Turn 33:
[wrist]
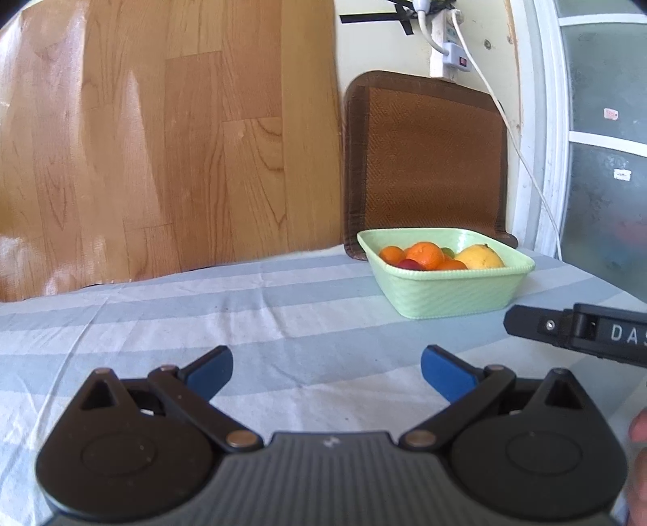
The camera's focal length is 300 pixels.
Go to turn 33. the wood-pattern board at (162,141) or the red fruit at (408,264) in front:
red fruit
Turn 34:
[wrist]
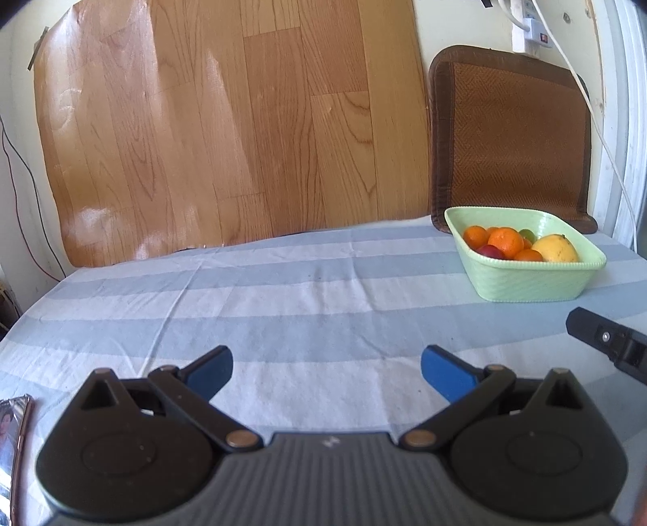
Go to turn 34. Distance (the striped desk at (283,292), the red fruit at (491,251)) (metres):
0.217
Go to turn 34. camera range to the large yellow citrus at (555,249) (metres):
0.237
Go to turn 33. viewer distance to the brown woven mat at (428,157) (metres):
0.474
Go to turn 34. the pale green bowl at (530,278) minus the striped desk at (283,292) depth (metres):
-0.092
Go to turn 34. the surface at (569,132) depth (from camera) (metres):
0.385
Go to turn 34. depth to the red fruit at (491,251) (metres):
0.249
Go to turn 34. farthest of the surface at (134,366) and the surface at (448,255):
surface at (448,255)
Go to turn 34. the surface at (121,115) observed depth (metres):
0.374
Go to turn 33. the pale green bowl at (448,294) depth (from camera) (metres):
0.254
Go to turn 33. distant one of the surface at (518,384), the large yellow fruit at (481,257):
large yellow fruit at (481,257)
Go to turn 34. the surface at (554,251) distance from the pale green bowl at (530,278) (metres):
0.046
